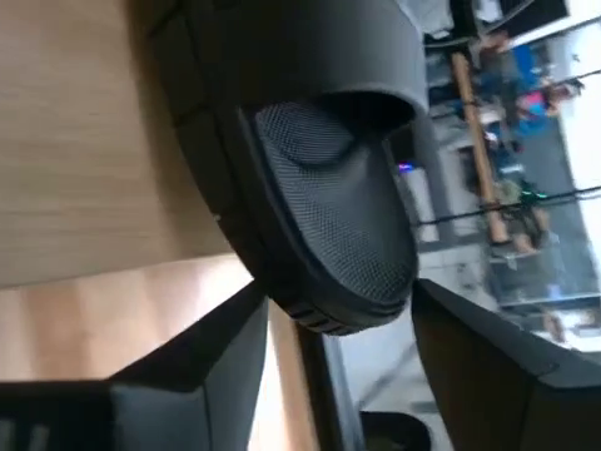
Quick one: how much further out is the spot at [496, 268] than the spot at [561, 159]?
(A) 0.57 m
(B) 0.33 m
(A)

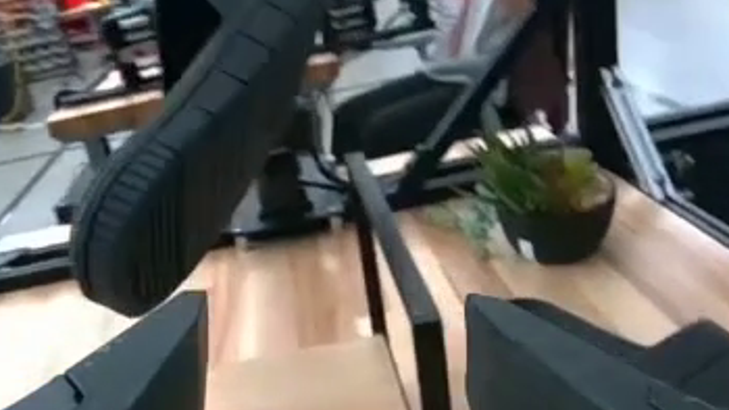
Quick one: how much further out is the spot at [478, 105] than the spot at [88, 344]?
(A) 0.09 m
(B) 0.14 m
(B)

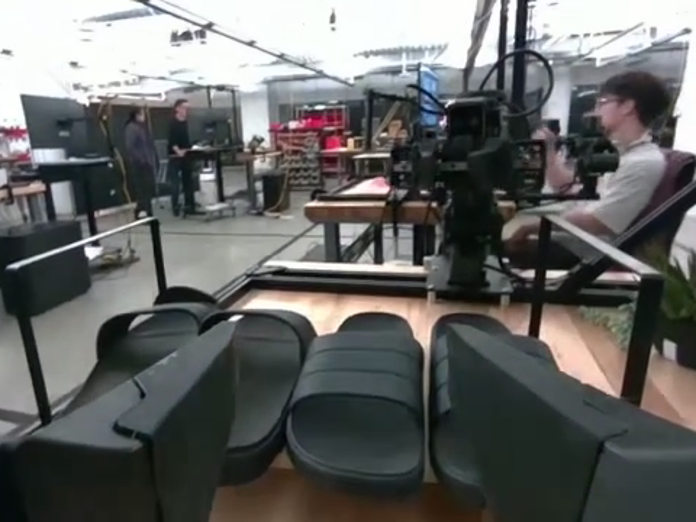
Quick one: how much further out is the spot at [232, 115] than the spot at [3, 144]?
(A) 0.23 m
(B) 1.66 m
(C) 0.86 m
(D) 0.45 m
(B)

